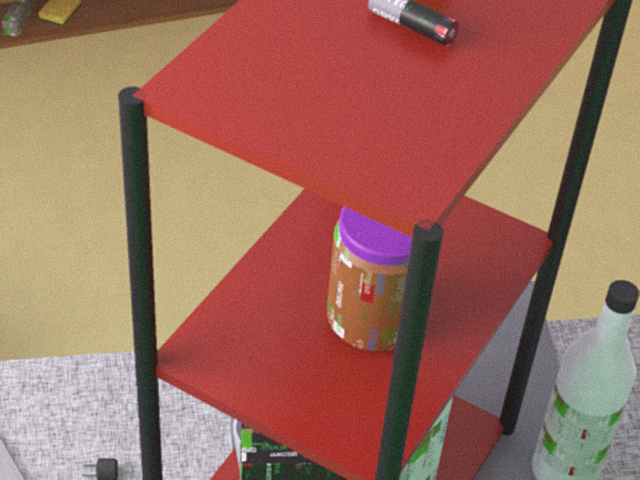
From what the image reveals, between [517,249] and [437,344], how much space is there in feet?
0.49

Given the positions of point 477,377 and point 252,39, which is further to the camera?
point 477,377

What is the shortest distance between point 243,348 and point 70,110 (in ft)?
7.02

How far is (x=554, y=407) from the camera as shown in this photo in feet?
4.69

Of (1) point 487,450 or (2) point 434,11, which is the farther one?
(1) point 487,450

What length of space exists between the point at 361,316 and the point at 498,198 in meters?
1.98

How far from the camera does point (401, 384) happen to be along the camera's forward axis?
3.274 feet

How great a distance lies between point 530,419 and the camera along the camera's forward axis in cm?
157.3

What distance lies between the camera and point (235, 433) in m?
1.40

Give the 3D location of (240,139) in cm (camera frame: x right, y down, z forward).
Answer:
(-5.6, -7.0, 94.6)

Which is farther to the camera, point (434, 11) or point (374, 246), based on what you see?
point (374, 246)

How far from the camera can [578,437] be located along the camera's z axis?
4.672 feet

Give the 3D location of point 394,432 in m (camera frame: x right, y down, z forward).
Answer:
(0.057, 0.148, 1.041)

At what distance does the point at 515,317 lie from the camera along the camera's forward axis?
5.517 feet

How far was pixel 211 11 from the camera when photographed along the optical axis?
3529 millimetres

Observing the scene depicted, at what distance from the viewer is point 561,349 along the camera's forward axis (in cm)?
165.4

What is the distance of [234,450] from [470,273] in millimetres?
378
